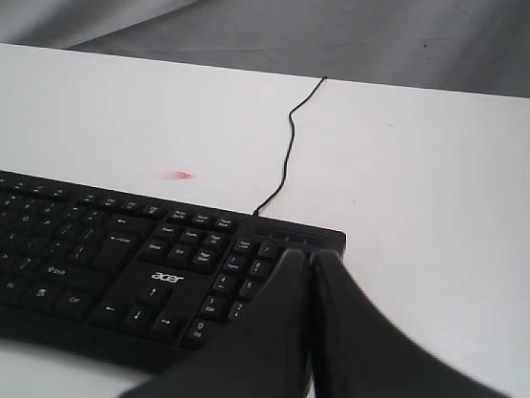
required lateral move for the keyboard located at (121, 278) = left
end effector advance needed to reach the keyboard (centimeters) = 17
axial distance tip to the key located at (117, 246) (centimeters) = 20
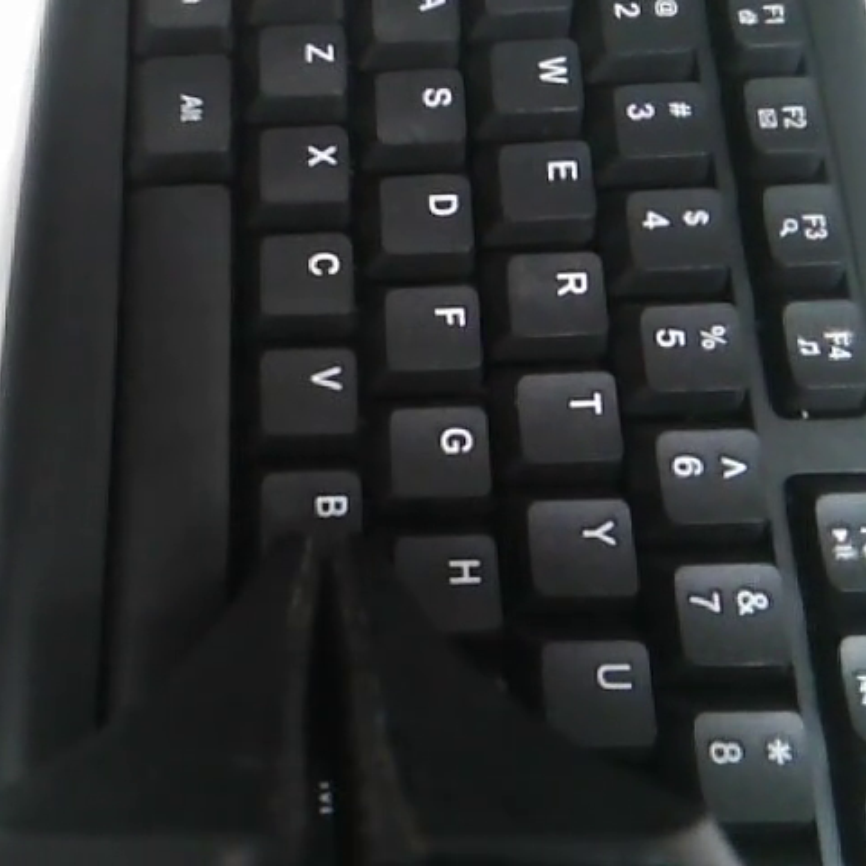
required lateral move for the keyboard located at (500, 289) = right
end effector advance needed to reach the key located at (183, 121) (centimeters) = 5
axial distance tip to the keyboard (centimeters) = 3
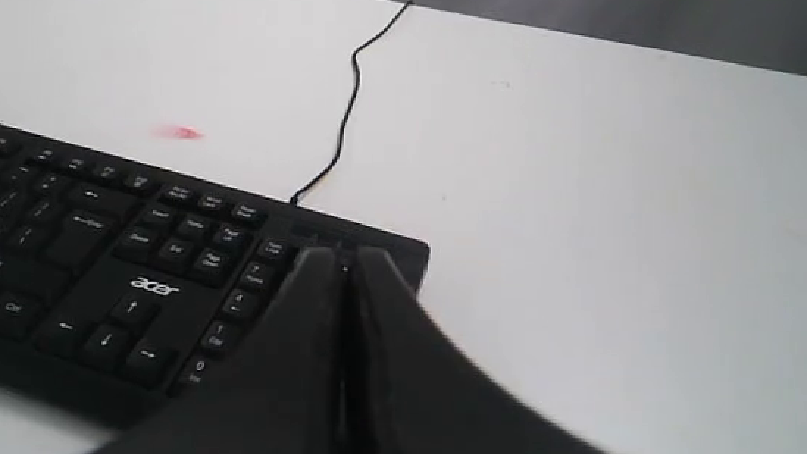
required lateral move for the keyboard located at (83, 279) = left
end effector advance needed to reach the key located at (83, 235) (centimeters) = 20
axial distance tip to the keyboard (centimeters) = 18
